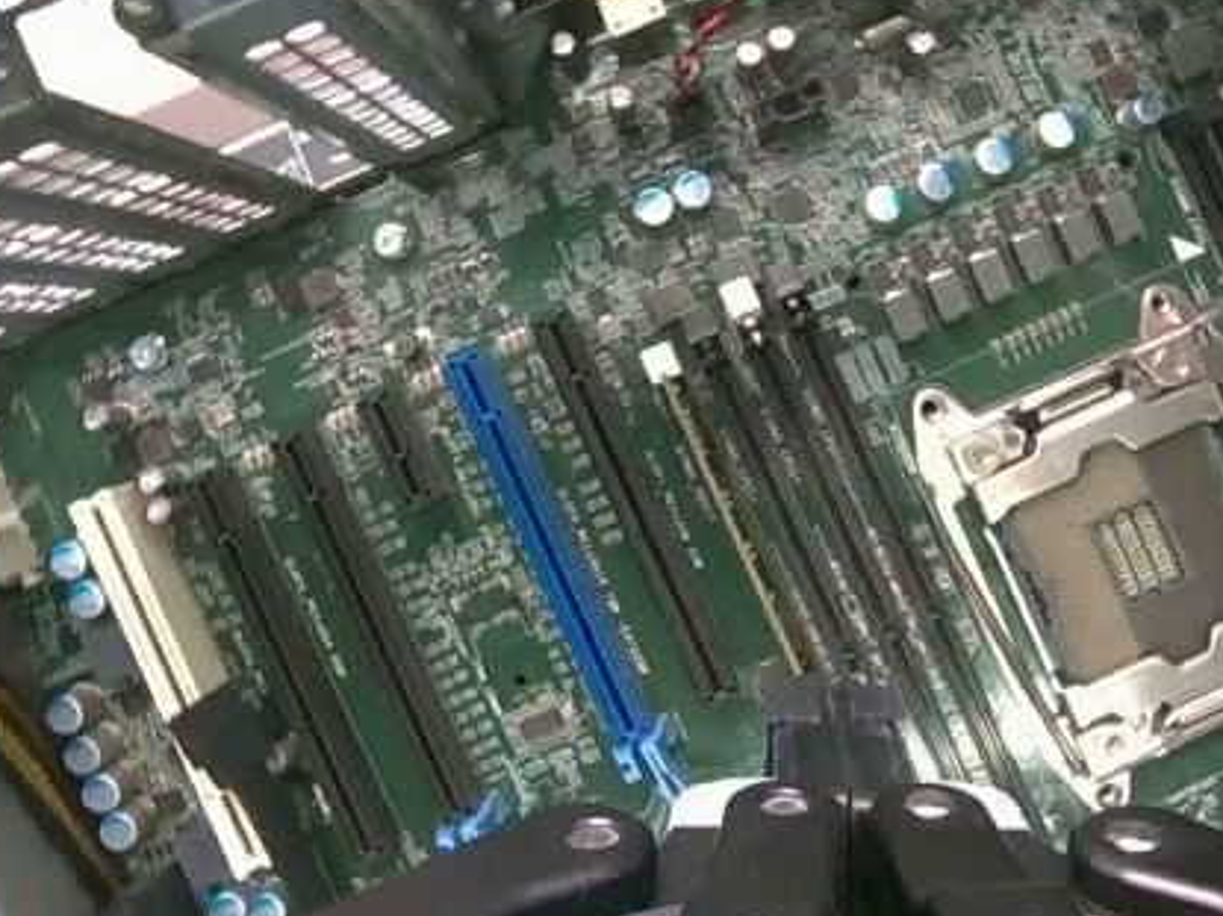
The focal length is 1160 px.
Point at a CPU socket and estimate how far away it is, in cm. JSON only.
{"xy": [1124, 511], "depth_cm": 25.6}
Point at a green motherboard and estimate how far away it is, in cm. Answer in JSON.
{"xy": [540, 296], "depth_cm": 25.5}
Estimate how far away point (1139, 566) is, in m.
0.26
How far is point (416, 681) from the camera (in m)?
0.25
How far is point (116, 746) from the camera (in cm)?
25.0
